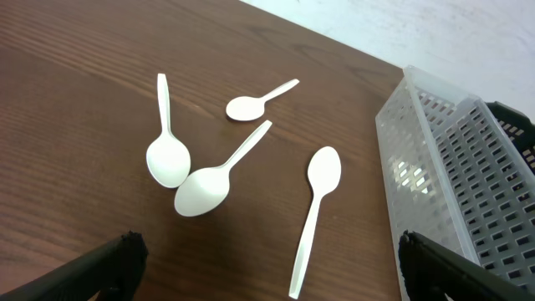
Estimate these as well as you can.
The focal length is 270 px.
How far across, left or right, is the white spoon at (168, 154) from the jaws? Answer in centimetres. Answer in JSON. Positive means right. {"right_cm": -9.1}
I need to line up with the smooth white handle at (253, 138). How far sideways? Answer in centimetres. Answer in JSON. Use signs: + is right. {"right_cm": -1.8}
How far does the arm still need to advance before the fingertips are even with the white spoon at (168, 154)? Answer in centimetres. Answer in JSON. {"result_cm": 14.9}
